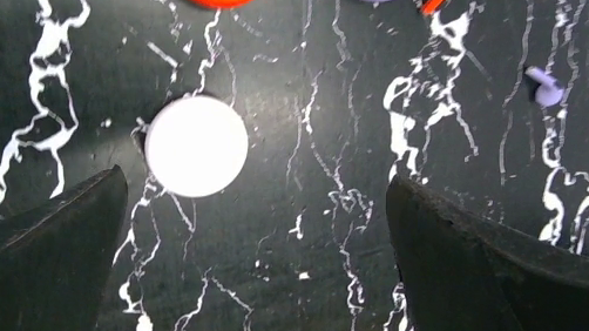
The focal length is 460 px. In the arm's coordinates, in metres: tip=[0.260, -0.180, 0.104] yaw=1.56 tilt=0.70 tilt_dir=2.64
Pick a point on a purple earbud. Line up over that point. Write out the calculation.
Purple earbud: at (550, 93)
Where the gripper would land: (196, 121)
Offset right in the picture ≈ 0.242 m
Offset up in the picture ≈ -0.004 m
Picture right, in the arm's axes = (cos(yaw), sin(yaw)) = (cos(1.56), sin(1.56)) = (0.011, 1.000)
Picture up, in the arm's axes = (-sin(yaw), cos(yaw)) = (-1.000, 0.011)
Move = offset right × picture right + offset up × picture up = 0.242 × (0.011, 1.000) + (-0.004) × (-1.000, 0.011) = (0.007, 0.242) m
Goal = tip + move = (0.260, -0.180) + (0.007, 0.242) = (0.267, 0.062) m
Length of the move = √(0.007² + 0.242²) = 0.242 m
Lined up already (within 0.02 m)? 0.242 ≥ 0.02, so no
